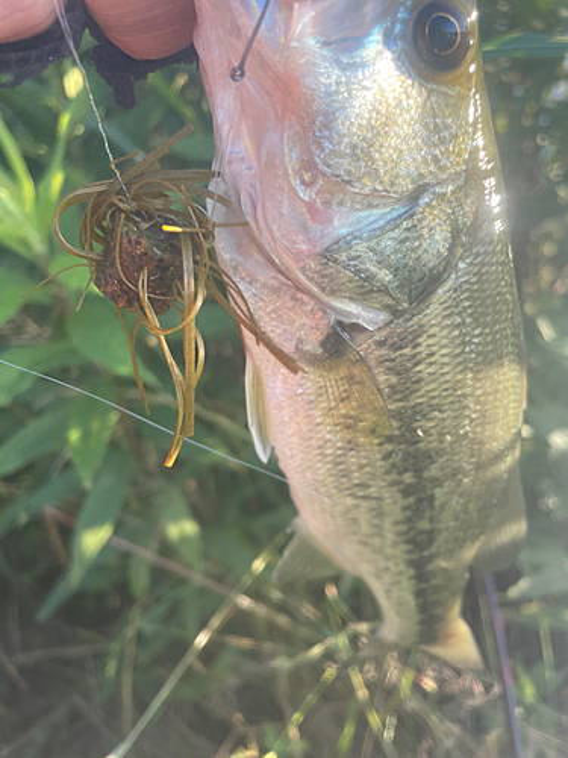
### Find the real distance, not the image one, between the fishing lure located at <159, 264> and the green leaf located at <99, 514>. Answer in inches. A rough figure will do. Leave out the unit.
5

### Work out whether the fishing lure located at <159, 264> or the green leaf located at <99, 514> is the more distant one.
green leaf

